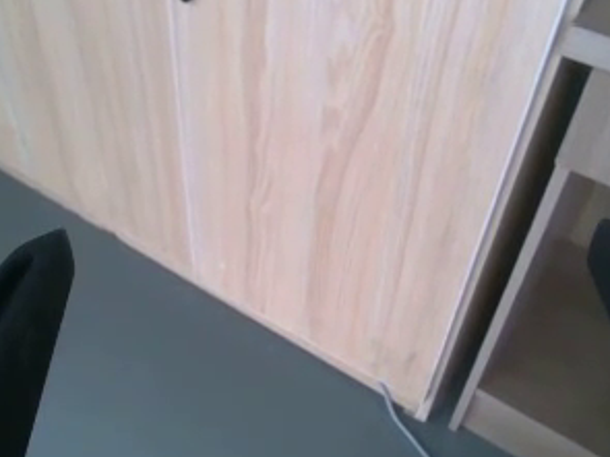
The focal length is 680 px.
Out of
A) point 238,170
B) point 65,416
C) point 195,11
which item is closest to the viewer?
point 195,11

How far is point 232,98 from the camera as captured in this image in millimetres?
800

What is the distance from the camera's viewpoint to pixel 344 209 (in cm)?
81.3

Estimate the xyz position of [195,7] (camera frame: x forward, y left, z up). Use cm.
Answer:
(75.0, 12.1, 24.0)

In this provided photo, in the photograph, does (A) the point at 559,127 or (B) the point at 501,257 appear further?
(B) the point at 501,257

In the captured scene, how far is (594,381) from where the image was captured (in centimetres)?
96.3

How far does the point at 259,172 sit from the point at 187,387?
1.241ft

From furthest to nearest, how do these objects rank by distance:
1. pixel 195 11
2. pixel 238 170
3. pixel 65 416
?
1. pixel 65 416
2. pixel 238 170
3. pixel 195 11

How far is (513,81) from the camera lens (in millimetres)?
618

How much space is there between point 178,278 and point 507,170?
65.2 cm

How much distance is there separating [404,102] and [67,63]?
50.0cm

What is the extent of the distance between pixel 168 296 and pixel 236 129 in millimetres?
415

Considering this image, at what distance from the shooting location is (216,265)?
102.9cm

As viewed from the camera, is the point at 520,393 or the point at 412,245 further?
the point at 520,393

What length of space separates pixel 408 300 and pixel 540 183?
214 mm

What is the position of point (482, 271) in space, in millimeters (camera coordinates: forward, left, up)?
(777, -200, -51)

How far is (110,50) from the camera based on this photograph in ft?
2.83

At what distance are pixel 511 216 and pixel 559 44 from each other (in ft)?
0.69

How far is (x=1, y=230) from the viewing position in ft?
3.84

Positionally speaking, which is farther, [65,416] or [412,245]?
[65,416]

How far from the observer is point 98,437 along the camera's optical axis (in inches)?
37.65

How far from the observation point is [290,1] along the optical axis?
2.240 feet

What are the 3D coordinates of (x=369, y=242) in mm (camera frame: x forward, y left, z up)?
(826, -76, -19)
